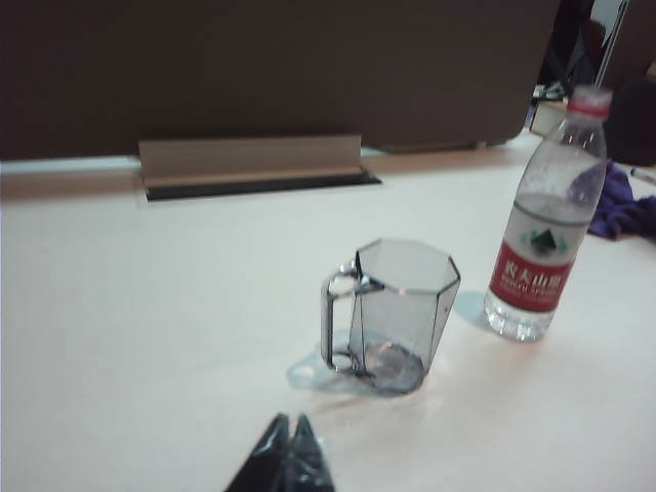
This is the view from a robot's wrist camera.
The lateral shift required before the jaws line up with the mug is 2 inches right.
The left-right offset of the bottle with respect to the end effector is 7 inches right.
